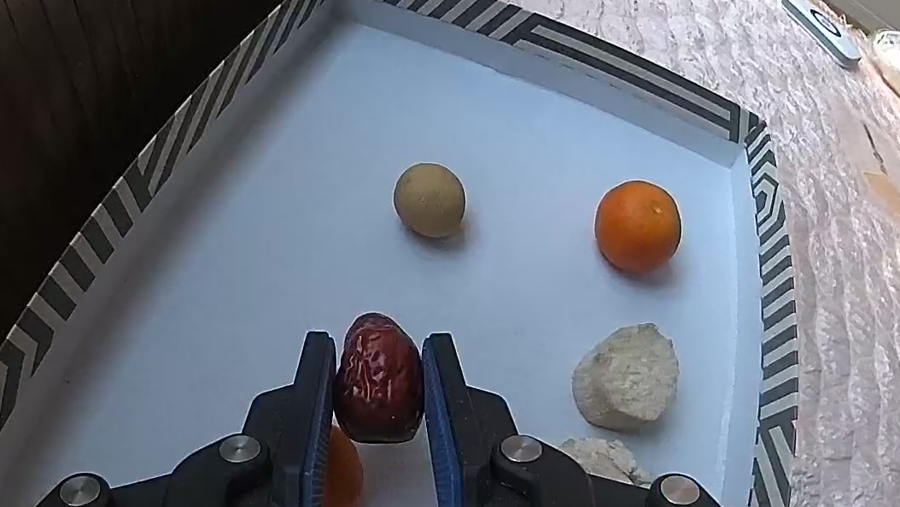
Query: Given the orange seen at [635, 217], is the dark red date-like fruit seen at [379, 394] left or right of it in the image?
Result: Left.
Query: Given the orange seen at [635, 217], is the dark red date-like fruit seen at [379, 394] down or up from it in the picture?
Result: Down.
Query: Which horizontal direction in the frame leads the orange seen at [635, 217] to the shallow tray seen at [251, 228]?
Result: Left.
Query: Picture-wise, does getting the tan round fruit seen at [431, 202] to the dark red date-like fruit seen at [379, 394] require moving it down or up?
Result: Down.
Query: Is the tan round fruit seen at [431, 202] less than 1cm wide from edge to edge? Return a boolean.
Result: False
